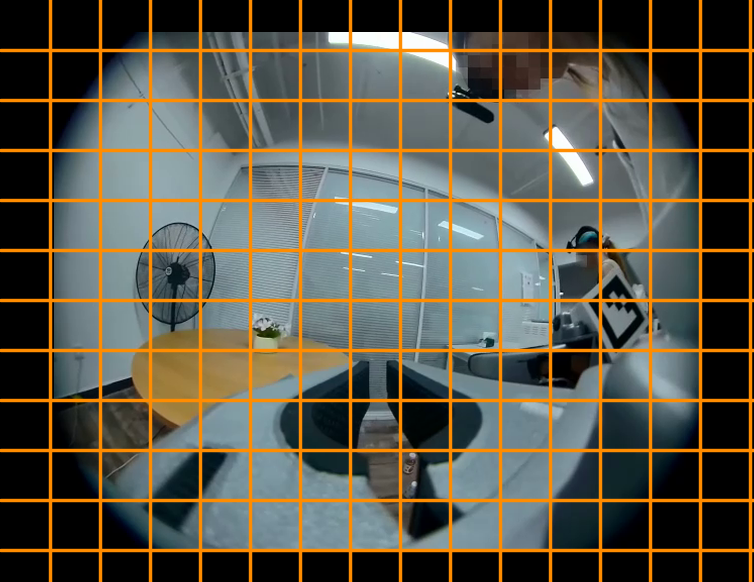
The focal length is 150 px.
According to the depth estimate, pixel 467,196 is 1.64 m from the camera.
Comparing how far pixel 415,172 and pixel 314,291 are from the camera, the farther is pixel 415,172.
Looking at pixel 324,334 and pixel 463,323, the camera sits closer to pixel 324,334.
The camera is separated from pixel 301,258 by 1.18 m.
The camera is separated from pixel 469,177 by 1.70 m.
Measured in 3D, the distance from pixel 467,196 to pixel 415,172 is 0.74 m.
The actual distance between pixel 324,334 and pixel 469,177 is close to 2.67 m.
